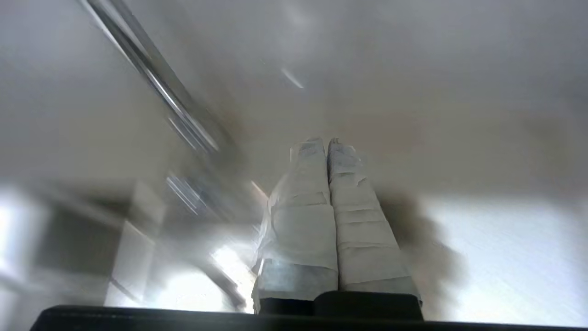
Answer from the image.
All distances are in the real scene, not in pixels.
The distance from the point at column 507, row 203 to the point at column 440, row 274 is 11cm.
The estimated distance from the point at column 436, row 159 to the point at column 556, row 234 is 15cm.
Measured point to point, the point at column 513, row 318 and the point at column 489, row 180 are 15cm apart.
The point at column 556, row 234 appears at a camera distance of 32cm.
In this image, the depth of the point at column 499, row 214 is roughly 33cm.
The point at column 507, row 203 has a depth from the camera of 34cm.
